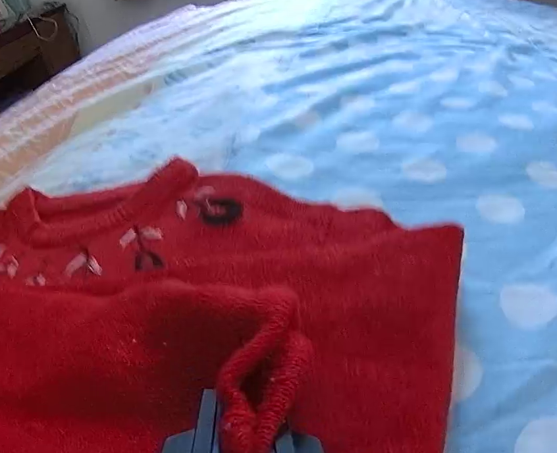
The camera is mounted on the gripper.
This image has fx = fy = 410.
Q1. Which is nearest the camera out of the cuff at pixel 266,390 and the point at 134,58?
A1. the cuff at pixel 266,390

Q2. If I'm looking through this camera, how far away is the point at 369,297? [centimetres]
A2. 15.2 cm

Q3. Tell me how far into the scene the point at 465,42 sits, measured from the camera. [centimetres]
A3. 49.3 cm

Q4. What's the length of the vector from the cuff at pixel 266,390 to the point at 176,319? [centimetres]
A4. 5.2 cm

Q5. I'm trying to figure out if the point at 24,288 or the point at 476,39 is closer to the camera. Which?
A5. the point at 24,288

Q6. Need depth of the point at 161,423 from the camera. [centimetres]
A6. 12.2 cm

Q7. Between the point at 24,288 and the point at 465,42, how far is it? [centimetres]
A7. 59.0 cm

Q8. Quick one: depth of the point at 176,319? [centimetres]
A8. 14.5 cm

